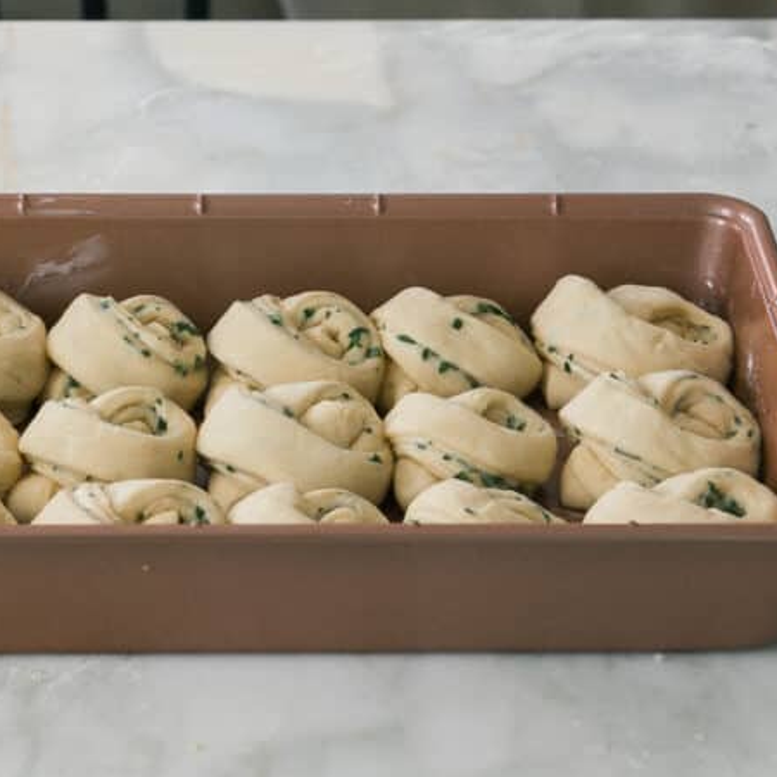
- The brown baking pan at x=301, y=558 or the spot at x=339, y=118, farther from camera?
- The spot at x=339, y=118.
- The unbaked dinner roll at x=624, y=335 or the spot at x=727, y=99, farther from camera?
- The spot at x=727, y=99.
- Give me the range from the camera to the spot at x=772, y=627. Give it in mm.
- ~983 millimetres.
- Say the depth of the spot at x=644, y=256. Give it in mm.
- ~1087 millimetres.
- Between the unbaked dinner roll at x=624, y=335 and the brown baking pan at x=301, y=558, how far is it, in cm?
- ~16 centimetres.
